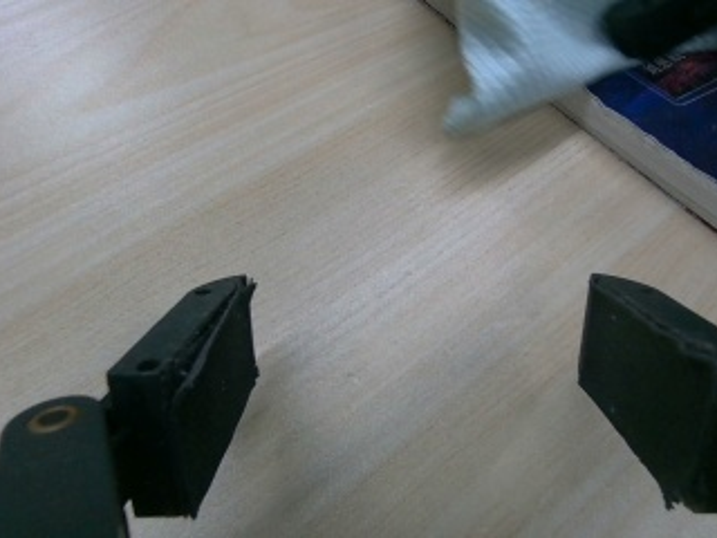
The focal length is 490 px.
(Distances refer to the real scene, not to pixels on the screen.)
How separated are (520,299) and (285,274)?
6.1cm

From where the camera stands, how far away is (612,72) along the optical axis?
0.15 m

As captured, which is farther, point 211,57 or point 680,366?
point 211,57

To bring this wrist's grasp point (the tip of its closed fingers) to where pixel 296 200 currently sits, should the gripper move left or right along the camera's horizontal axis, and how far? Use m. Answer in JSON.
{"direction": "left", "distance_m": 0.032}

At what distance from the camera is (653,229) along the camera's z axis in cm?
13.4

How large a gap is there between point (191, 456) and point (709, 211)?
14.3 cm

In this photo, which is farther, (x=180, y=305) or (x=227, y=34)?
(x=227, y=34)

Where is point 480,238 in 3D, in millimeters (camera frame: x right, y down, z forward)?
(34, -8, 132)

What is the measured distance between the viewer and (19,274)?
0.13 m

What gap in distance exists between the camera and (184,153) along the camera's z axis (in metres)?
0.14

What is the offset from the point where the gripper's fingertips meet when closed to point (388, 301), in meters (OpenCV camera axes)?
(-0.007, 0.001, 0.011)

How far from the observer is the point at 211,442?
0.248ft

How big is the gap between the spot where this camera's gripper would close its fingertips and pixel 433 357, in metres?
0.01

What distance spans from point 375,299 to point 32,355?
8.2 centimetres

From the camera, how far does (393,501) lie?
10.3 cm

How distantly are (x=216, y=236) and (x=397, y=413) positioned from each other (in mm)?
66

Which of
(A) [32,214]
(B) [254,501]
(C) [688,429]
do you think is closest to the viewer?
(C) [688,429]

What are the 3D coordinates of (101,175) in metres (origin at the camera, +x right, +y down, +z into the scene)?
(-0.072, -0.026, 0.140)

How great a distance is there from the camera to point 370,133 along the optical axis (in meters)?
0.15

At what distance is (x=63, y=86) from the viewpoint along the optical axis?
15.4 cm

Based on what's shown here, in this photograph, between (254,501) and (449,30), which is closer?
(254,501)

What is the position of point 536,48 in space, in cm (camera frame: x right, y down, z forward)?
(5.0, -6.2, 13.3)

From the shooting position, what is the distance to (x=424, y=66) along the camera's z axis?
6.36 inches

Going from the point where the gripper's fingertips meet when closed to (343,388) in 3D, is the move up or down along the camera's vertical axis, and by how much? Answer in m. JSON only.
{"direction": "down", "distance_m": 0.020}

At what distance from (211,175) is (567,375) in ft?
0.36

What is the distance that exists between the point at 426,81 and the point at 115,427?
0.445ft

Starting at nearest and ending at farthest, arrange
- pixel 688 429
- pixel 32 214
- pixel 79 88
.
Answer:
pixel 688 429, pixel 32 214, pixel 79 88
